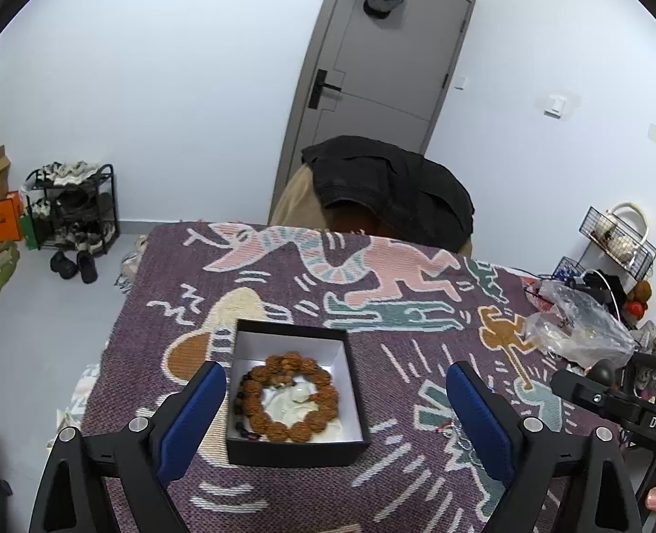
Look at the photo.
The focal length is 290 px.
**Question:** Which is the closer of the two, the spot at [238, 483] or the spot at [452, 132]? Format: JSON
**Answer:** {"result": "spot at [238, 483]"}

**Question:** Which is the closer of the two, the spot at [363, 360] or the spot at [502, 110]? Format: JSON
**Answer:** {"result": "spot at [363, 360]"}

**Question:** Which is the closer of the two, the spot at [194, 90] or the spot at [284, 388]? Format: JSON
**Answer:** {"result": "spot at [284, 388]"}

